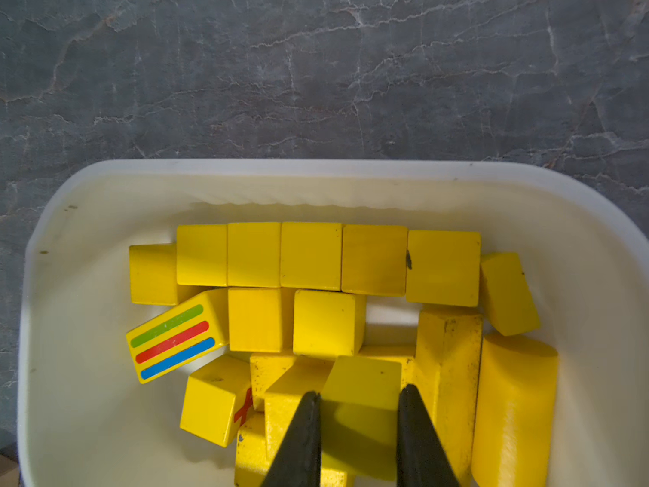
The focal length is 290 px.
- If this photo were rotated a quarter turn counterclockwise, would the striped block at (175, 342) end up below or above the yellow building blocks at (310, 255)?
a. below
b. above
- a
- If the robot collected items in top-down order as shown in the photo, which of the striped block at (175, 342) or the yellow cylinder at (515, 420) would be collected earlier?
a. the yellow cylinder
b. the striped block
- b
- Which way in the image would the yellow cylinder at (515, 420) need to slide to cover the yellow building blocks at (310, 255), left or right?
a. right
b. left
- b
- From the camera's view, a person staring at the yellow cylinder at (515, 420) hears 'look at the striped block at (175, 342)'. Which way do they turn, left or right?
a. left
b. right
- a
